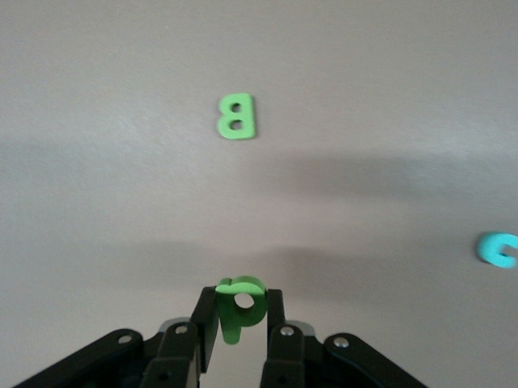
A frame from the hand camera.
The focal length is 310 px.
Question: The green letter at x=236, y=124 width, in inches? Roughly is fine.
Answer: Approximately 1 in.

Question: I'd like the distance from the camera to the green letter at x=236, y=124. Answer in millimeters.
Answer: Approximately 218 mm.

